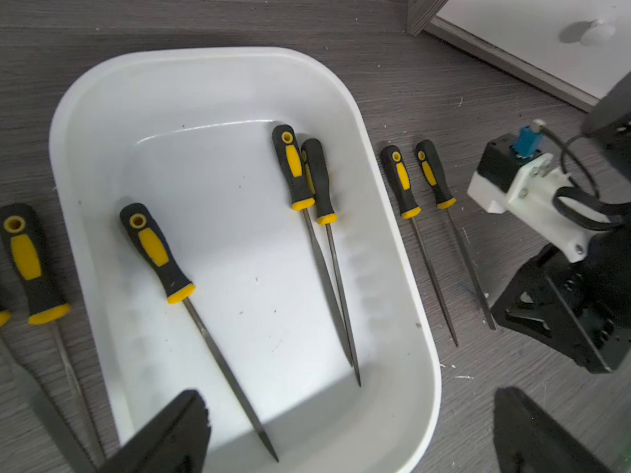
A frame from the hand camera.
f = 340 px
the storage box at column 206, row 54 depth from viewpoint	19.0 cm.
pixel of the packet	No packet in this image.
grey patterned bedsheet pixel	Grey patterned bedsheet not found.
